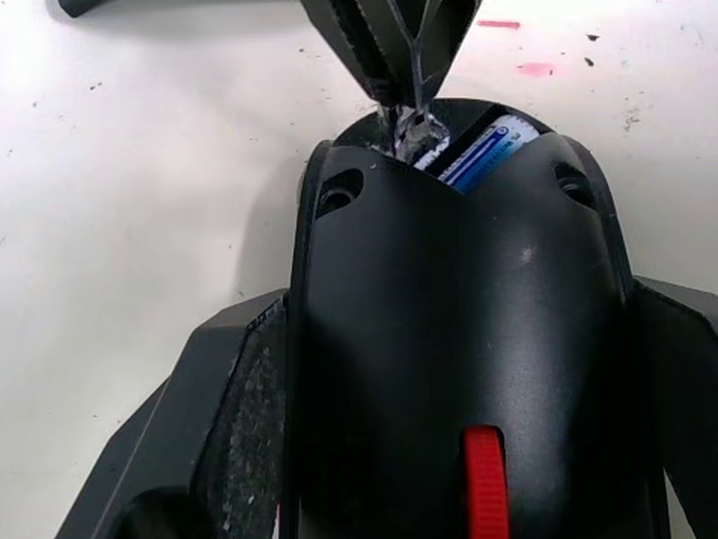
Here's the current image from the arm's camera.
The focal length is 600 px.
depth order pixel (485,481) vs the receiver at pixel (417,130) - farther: The receiver at pixel (417,130)
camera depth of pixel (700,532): 7.1 cm
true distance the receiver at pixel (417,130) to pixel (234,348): 5.4 cm
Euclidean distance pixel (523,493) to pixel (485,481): 0.7 cm
